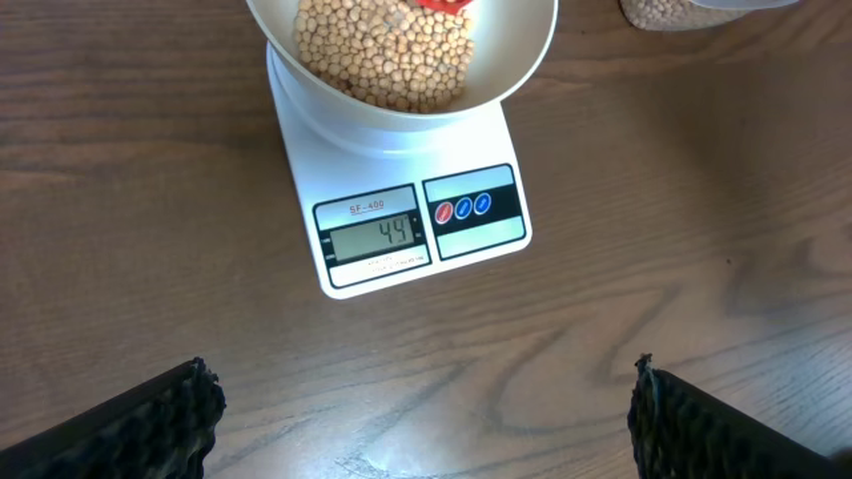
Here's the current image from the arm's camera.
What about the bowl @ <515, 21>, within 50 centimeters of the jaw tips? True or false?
True

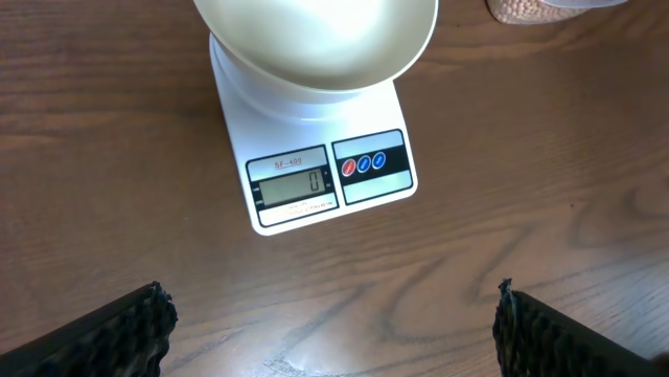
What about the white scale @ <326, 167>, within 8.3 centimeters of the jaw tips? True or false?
False

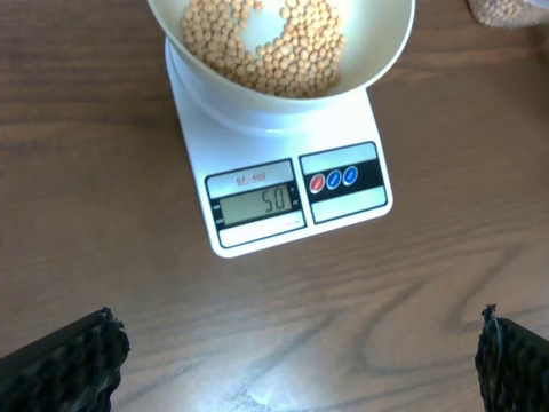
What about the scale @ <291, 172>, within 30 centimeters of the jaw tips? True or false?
True

